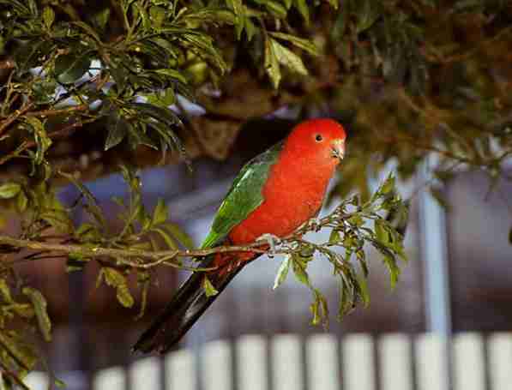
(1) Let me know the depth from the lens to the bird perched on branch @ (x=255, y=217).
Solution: Roughly 1592 millimetres.
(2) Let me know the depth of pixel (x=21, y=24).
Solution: Roughly 1209 millimetres.
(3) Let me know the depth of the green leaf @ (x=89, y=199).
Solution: Roughly 1330 millimetres.
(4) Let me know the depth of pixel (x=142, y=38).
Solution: Roughly 1203 millimetres.
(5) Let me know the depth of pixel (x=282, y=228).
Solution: Roughly 1578 millimetres.
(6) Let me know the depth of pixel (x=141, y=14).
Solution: Roughly 1183 millimetres.
